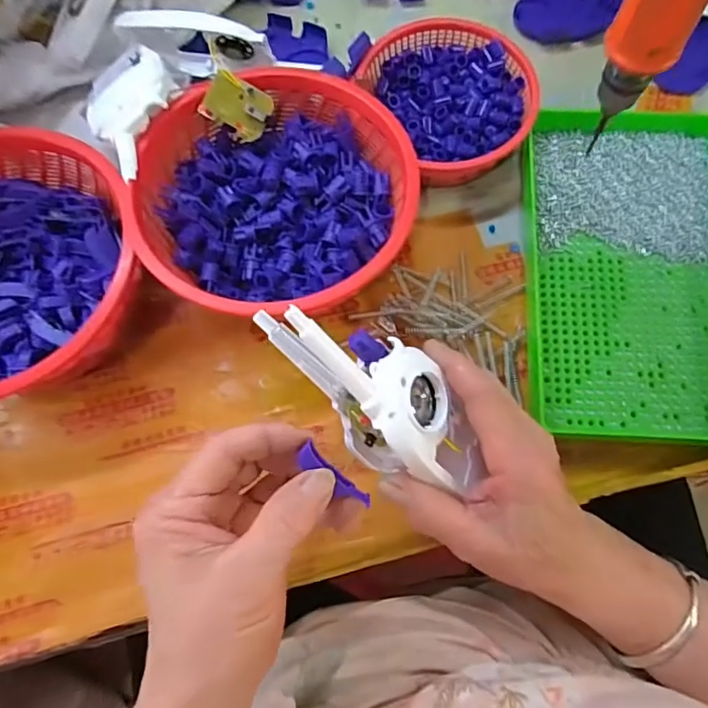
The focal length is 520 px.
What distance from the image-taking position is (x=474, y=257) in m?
0.391

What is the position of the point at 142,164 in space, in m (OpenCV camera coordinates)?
(-0.138, -0.125, 0.347)

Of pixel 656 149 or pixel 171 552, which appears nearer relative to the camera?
pixel 171 552

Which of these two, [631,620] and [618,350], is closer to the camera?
[631,620]

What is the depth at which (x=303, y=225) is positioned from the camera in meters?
0.362

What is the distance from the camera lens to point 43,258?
36.9cm

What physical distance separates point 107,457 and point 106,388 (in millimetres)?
49

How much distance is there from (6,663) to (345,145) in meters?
0.395

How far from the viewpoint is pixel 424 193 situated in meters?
0.413

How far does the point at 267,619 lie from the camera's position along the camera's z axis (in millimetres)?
208

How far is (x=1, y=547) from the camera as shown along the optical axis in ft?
1.139

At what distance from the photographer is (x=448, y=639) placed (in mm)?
314

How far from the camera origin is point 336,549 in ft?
1.101

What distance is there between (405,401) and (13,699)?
811 millimetres

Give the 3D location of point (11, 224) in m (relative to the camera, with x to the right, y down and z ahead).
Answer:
(-0.236, -0.090, 0.369)

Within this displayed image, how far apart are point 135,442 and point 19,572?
0.104 m

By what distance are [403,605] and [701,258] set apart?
32.2 centimetres

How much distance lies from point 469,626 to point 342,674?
83 mm

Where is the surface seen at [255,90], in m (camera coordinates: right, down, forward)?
(-0.066, -0.180, 0.356)

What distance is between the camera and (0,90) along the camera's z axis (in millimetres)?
416

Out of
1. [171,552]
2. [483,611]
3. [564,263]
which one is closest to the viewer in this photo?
[171,552]

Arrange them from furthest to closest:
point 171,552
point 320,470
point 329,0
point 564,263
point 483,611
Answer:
point 329,0 > point 564,263 > point 483,611 > point 320,470 > point 171,552

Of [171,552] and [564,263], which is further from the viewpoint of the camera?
[564,263]
